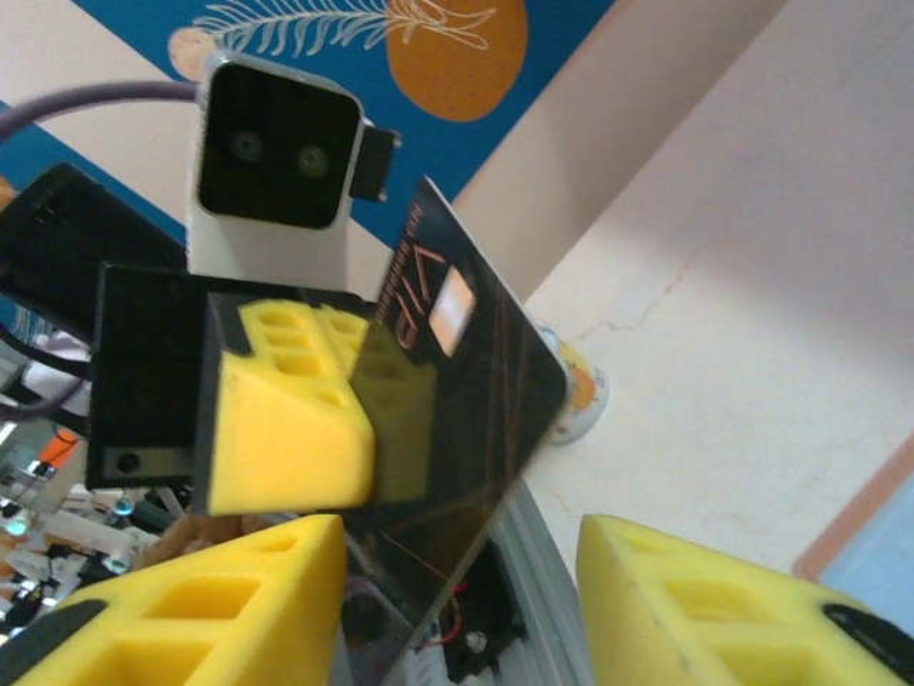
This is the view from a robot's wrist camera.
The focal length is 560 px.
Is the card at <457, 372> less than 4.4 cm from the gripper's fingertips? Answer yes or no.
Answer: yes
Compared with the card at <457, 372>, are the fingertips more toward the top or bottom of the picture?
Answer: bottom
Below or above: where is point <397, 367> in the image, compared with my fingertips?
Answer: above
